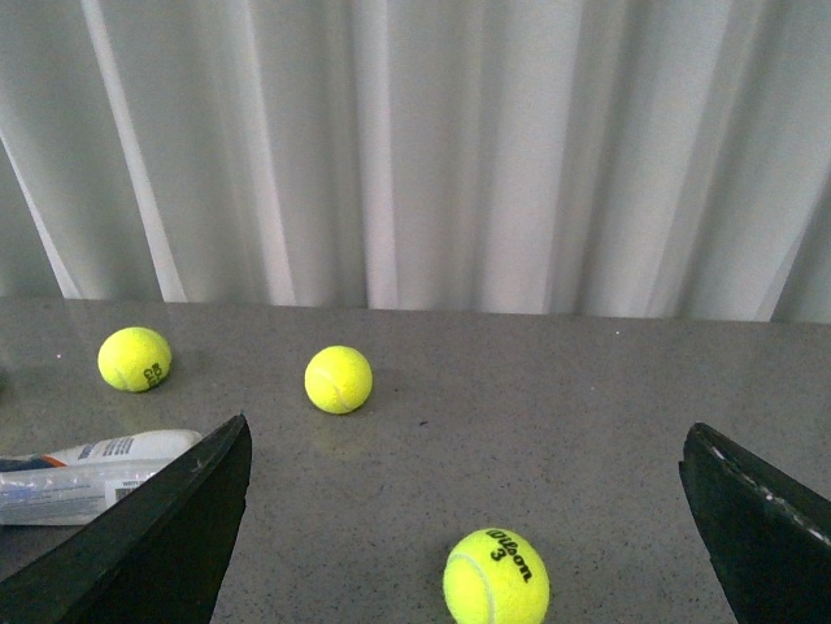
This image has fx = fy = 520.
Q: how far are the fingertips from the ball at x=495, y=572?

Roughly 24.9 cm.

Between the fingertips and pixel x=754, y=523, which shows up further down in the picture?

Pixel x=754, y=523.

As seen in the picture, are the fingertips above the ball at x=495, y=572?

Yes.

